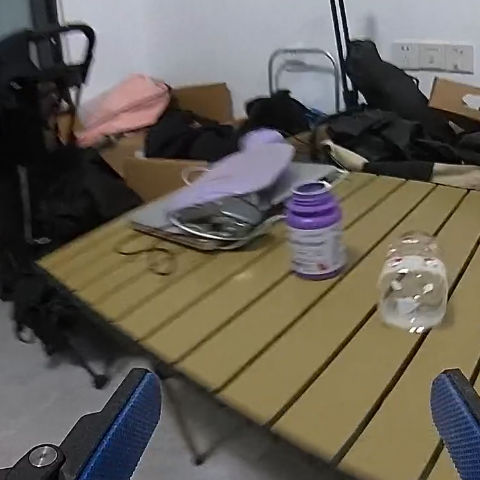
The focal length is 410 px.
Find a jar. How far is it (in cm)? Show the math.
Location: (413, 280)
Edge pixels: (378, 282), (449, 284)
Apparent size = sqrt((449 - 378)**2 + (284 - 282)**2) = 71 px
True size ~ 6.3 cm
Depth = focal length * true size / apparent size = 410 * 6.3 / 71 = 36.4 cm
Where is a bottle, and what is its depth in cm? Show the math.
Location: (316, 233)
Edge pixels: (287, 234), (342, 226)
Apparent size = sqrt((342 - 287)**2 + (234 - 226)**2) = 56 px
True size ~ 5.9 cm
Depth = focal length * true size / apparent size = 410 * 5.9 / 56 = 43.2 cm
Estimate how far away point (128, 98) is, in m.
1.486
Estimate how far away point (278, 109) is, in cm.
103.2
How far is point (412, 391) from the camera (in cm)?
30.3
